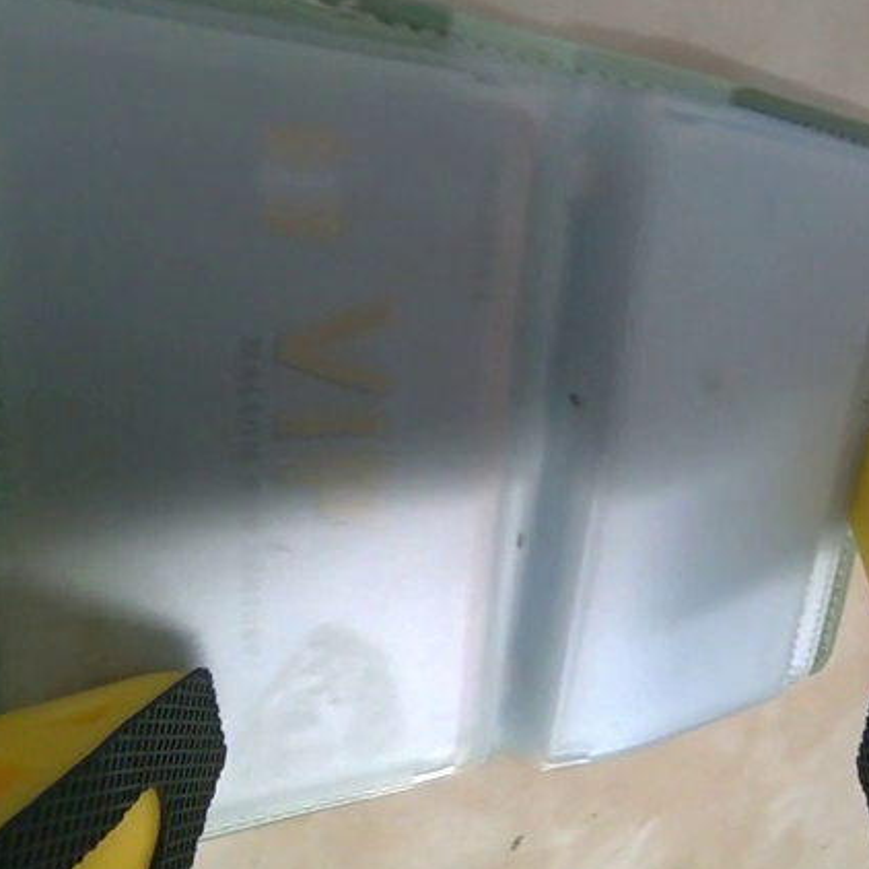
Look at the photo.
Fingers up or down in cam image for the card holder located at [715, 439]: up
the card holder located at [715, 439] side relative to gripper (left/right): right
the card holder located at [715, 439] forward separation from fingertips along the gripper's pointing direction: 0.039 metres
